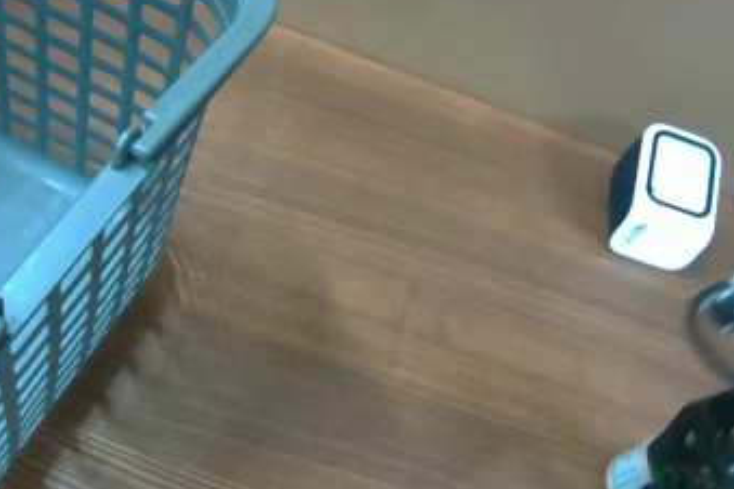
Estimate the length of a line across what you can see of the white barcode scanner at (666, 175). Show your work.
Actual size ≈ 14.4 cm
Edges: (656, 266), (672, 126)
Size in pixels = √((672 − 656)² + (266 − 126)²) = 141 px
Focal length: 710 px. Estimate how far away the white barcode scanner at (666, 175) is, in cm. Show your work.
Distance = focal length × actual size / size in pixels = 710 × 14.4 / 141 = 72.5 cm
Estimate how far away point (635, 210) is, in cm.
69.0
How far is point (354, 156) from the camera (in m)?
0.715
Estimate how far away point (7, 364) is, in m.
0.297
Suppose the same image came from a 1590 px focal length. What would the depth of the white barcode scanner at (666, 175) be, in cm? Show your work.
Distance = focal length × actual size / size in pixels = 1590 × 14.4 / 141 = 162.4 cm
